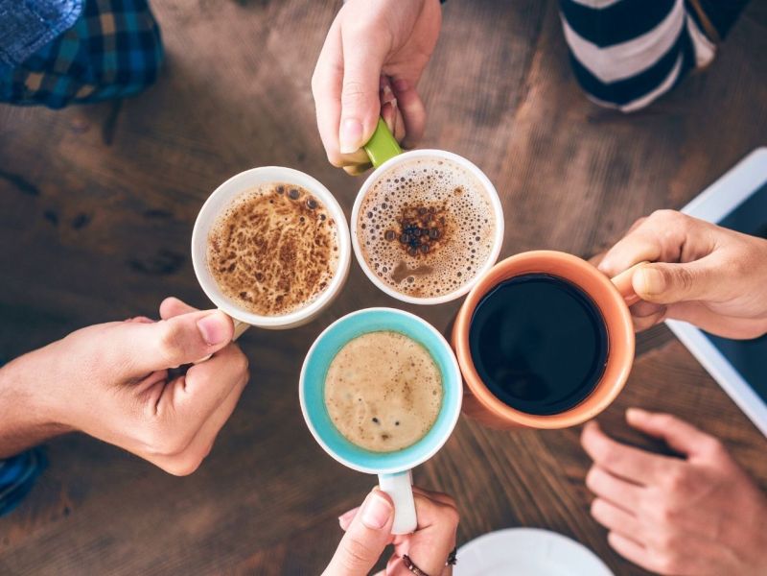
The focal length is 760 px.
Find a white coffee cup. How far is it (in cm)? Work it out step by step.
Pixel: (386, 162)
Opposite edges: (377, 128), (467, 293)
Size in pixels = sqrt((467 - 377)^2 + (293 - 128)^2) = 188 px
Physical size: about 10.1 cm
Distance = focal length * physical size / size in pixels = 760 * 10.1 / 188 = 40.8 cm
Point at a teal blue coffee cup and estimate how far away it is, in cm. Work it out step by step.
Pixel: (356, 454)
Opposite edges: (361, 310), (407, 533)
Size in pixels = sqrt((407 - 361)^2 + (533 - 310)^2) = 228 px
Physical size: about 12.1 cm
Distance = focal length * physical size / size in pixels = 760 * 12.1 / 228 = 40.3 cm
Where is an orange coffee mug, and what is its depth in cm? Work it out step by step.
Pixel: (609, 310)
Opposite edges: (465, 412), (643, 262)
Size in pixels = sqrt((643 - 465)^2 + (412 - 262)^2) = 233 px
Physical size: about 11.5 cm
Distance = focal length * physical size / size in pixels = 760 * 11.5 / 233 = 37.5 cm
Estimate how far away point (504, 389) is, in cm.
42.1
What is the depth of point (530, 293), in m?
0.42
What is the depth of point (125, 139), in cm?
51.4
